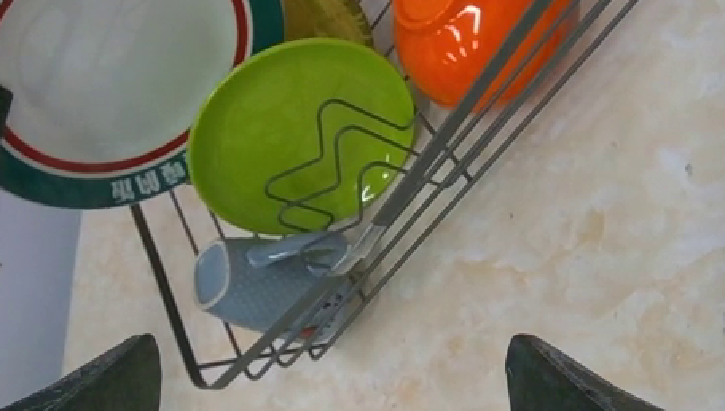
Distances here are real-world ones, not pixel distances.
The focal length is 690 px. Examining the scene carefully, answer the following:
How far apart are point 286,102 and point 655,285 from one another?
231 millimetres

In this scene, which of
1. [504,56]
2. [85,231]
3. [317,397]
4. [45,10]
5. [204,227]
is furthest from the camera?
[85,231]

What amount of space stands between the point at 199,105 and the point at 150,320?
1.081 ft

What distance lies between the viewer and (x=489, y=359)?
409 millimetres

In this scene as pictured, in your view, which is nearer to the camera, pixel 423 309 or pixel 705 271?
pixel 705 271

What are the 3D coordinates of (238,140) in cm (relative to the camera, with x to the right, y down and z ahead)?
(-7.6, -3.9, 42.5)

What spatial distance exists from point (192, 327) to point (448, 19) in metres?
0.391

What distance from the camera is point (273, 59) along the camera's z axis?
0.400 metres

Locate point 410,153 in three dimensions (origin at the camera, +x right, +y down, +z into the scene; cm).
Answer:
(2.9, -3.2, 43.4)

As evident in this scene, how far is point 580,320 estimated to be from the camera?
375 millimetres

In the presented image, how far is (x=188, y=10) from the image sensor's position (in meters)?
0.396

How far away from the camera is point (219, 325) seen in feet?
1.992

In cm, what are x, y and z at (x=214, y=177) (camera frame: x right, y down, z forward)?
(-9.3, -1.7, 43.5)

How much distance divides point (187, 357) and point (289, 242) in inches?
3.94

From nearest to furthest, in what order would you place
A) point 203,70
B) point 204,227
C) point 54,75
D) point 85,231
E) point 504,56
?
1. point 504,56
2. point 54,75
3. point 203,70
4. point 204,227
5. point 85,231

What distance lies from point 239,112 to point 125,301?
0.407 m

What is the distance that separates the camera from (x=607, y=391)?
0.354 ft

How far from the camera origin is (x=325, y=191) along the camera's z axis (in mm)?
436

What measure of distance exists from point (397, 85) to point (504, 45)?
127mm

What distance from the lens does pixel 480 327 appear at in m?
0.418

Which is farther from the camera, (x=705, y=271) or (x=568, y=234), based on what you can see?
(x=568, y=234)

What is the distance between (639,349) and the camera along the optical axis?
1.147ft

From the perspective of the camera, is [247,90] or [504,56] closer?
[504,56]
